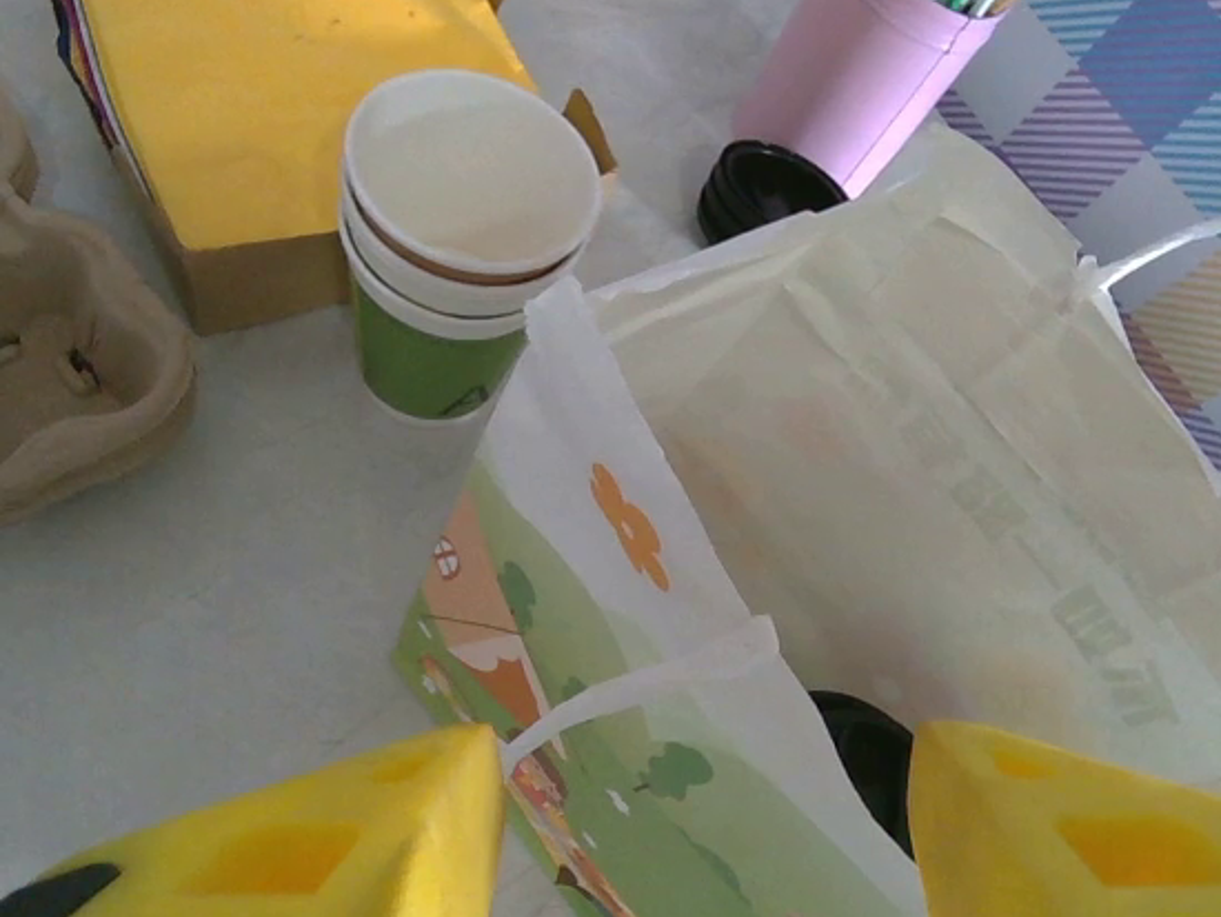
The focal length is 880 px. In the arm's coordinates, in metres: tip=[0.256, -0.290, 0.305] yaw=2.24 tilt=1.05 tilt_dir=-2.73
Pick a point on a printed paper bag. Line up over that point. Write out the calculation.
Printed paper bag: pixel (889, 549)
Going straight down, the gripper lands at: (394, 907)
Error right in the image: about 0.128 m
Error up in the image: about 0.102 m
Image right, in the arm's axes = (cos(yaw), sin(yaw)) = (cos(2.24), sin(2.24)) = (-0.620, 0.784)
Image up, in the arm's axes = (-sin(yaw), cos(yaw)) = (-0.784, -0.620)
Move = error right * image right + error up * image up = 0.128 * (-0.620, 0.784) + 0.102 * (-0.784, -0.620) = (-0.159, 0.037) m
Target = tip + move = (0.256, -0.290) + (-0.159, 0.037) = (0.097, -0.253) m
Distance to move = sqrt((-0.159)^2 + 0.037^2) = 0.163 m
Lined up to begin with (within 0.02 m)? 0.163 >= 0.02, so no
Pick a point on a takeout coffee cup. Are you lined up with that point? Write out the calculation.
Takeout coffee cup: pixel (469, 238)
Going straight down, the gripper lands at: (394, 907)
Error right in the image: about -0.023 m (measured parallel to the ground, though from here the point appears right of the landing spot)
Error up in the image: about 0.189 m
Image right, in the arm's axes = (cos(yaw), sin(yaw)) = (cos(2.24), sin(2.24)) = (-0.620, 0.784)
Image up, in the arm's axes = (-sin(yaw), cos(yaw)) = (-0.784, -0.620)
Move = error right * image right + error up * image up = -0.023 * (-0.620, 0.784) + 0.189 * (-0.784, -0.620) = (-0.134, -0.135) m
Target = tip + move = (0.256, -0.290) + (-0.134, -0.135) = (0.122, -0.425) m
Distance to move = sqrt((-0.134)^2 + (-0.135)^2) = 0.190 m
Lined up (within 0.02 m)? 0.190 >= 0.02, so no
